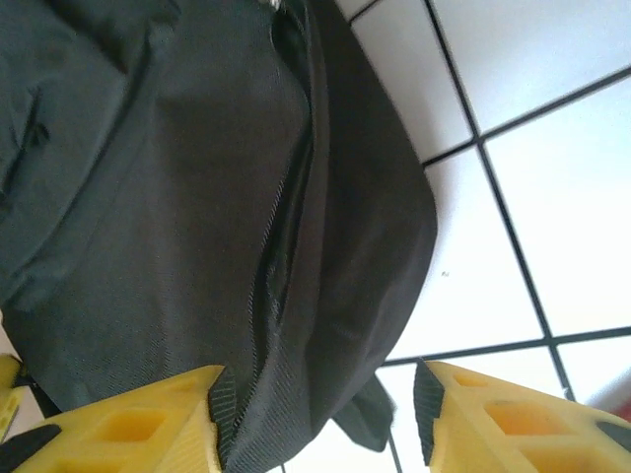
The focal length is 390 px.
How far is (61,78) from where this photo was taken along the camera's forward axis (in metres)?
0.23

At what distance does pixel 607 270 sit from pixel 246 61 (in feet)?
0.59

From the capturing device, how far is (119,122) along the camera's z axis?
0.22 metres

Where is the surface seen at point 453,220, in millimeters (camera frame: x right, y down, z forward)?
(71, -11, 200)

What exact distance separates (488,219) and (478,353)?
6.7cm

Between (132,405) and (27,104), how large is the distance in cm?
26.5

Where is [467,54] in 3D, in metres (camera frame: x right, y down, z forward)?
(0.075, -0.092, 0.191)

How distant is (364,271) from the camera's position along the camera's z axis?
6.49 inches

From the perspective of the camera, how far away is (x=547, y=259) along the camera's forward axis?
0.573 ft

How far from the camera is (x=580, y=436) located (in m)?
0.06

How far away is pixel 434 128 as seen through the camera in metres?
0.20

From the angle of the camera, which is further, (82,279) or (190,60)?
(82,279)

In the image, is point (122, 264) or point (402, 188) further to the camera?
point (122, 264)

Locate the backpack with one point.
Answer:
(177, 196)

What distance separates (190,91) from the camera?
7.39 inches

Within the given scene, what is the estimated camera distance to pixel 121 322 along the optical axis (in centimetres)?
23.2

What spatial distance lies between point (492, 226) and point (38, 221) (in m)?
0.28

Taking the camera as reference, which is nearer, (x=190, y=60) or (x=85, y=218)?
(x=190, y=60)
